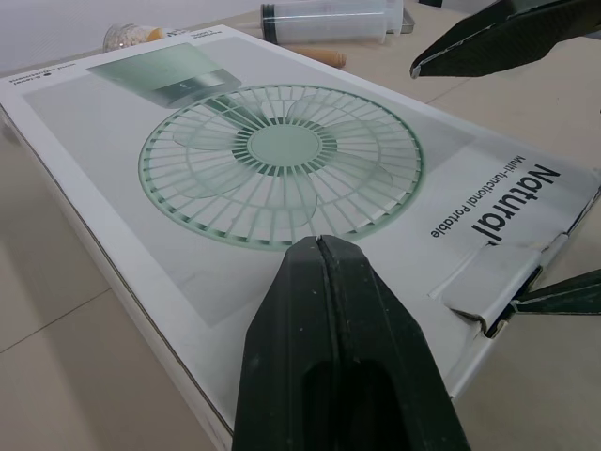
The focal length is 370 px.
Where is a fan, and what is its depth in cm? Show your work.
Position in the image: (259, 166)
Edge pixels: (139, 167), (421, 167)
Apparent span = 421 - 139 = 282 px
True span: about 10.5 cm
Distance = focal length * true span / apparent span = 370 * 10.5 / 282 = 13.8 cm
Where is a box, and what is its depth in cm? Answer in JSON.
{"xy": [192, 152], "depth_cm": 14.4}
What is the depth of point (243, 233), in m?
0.115
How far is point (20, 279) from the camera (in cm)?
20.2
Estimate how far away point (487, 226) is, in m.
0.119
